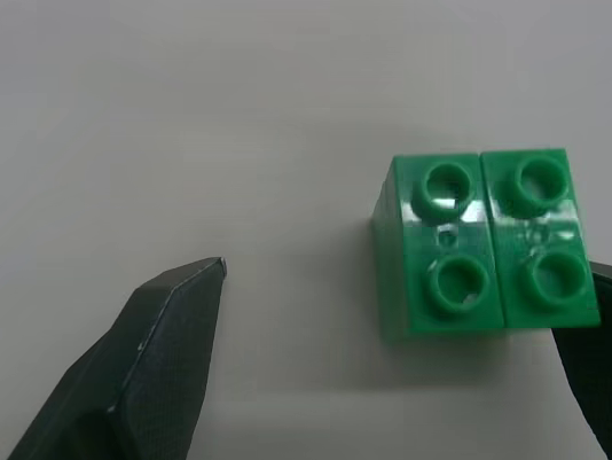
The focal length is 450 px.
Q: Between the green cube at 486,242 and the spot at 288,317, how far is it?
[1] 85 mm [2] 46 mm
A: 2
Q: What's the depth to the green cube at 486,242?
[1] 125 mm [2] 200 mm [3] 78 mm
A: 3
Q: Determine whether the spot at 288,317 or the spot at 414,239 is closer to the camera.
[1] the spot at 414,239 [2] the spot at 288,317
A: 1
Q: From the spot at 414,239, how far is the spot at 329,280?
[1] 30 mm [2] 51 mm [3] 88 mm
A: 1
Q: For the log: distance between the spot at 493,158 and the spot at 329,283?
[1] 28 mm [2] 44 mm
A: 2
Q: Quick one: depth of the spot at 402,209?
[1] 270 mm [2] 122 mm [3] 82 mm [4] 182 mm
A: 3
